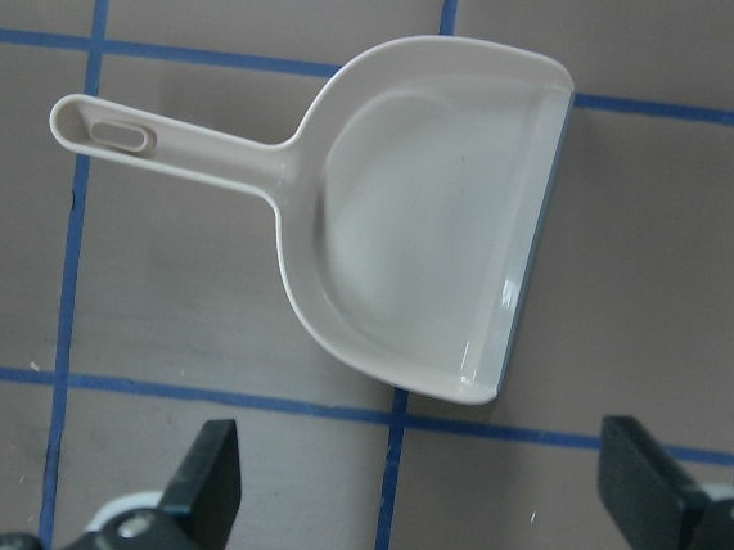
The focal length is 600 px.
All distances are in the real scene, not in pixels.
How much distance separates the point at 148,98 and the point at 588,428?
1.243 feet

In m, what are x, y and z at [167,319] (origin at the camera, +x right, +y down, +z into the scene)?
(-0.139, 0.031, 0.421)

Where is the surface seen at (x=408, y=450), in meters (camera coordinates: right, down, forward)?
(0.029, 0.122, 0.417)

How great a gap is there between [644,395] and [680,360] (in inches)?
1.33

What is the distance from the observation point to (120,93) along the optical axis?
418 mm

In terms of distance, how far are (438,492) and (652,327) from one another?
18.5cm

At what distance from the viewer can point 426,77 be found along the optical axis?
1.320ft

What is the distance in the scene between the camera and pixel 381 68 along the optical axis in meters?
0.394

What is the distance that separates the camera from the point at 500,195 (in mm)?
406

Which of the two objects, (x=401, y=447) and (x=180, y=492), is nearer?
(x=180, y=492)

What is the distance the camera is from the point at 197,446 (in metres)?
0.128

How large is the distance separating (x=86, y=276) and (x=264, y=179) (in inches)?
5.86

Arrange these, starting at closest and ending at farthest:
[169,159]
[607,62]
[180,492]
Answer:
[180,492] < [169,159] < [607,62]

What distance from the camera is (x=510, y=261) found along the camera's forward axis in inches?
15.98

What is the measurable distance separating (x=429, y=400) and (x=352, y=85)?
22.0cm

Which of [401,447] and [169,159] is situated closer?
[169,159]

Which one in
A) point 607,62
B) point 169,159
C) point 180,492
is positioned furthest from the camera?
point 607,62

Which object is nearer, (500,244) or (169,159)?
(169,159)

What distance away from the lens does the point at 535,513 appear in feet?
1.358

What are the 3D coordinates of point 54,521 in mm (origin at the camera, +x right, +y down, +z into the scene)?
(-223, 176, 430)

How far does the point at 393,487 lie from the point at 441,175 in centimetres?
21.9

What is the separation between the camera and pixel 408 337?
41.0cm

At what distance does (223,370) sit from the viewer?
16.57 inches
